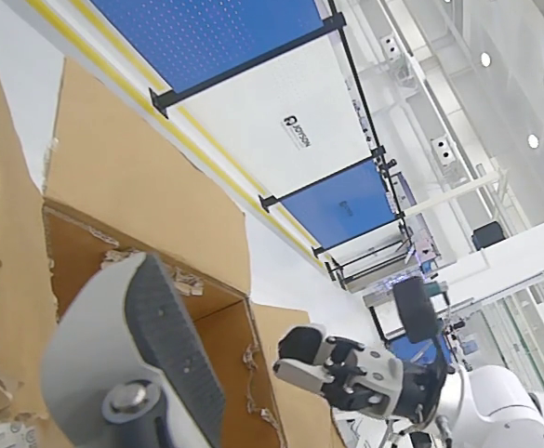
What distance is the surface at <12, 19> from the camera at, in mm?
Around 1893 mm
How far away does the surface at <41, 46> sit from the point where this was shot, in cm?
Around 199 cm
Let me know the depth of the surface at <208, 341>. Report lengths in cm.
Around 58 cm
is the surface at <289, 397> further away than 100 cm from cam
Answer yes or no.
No
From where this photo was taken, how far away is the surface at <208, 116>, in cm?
Around 300 cm
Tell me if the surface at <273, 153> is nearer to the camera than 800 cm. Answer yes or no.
Yes
